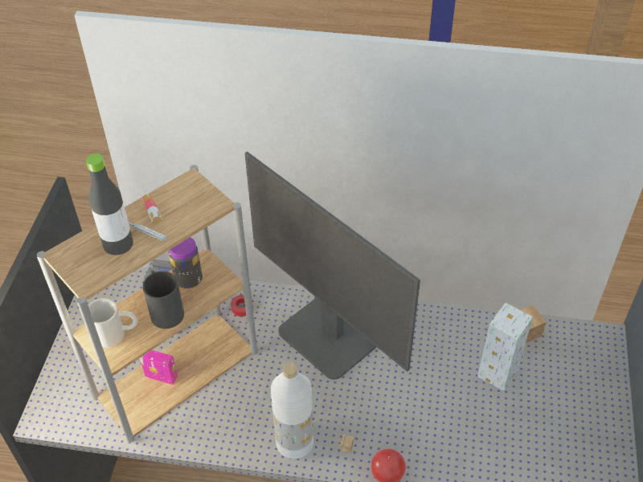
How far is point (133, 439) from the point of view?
6.715 ft

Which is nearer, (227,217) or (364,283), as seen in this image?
(364,283)

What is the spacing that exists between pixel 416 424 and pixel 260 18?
2945 millimetres

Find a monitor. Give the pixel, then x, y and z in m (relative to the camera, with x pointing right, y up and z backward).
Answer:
(332,278), at (0.025, -0.087, -2.025)

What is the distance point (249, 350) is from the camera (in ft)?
7.225

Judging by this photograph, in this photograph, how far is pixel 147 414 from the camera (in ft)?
6.837

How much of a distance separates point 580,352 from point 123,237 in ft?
3.912

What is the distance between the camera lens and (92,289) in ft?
5.460

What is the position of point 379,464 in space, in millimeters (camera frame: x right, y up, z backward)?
(129, -496, -1929)

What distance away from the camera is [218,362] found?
217.9 cm

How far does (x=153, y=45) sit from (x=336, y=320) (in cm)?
84.0

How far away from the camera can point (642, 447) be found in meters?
1.968

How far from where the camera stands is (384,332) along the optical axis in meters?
1.977

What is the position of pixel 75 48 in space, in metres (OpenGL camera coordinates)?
(-1.227, 0.959, -4.339)

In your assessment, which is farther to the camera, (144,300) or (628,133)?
(628,133)

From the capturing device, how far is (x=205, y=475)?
2.810m

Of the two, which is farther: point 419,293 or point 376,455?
point 419,293

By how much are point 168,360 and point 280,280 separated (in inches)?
32.65
